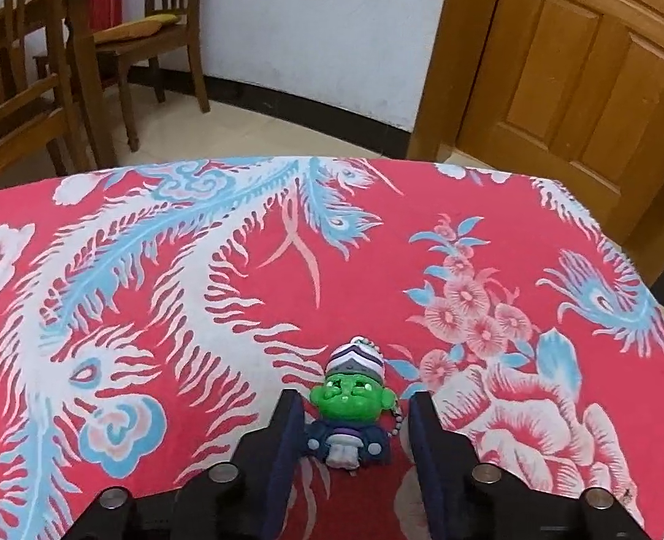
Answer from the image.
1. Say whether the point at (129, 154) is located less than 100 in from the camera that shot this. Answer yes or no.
yes
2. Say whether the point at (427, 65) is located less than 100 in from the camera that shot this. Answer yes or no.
yes
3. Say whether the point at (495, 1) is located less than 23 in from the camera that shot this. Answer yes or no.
no
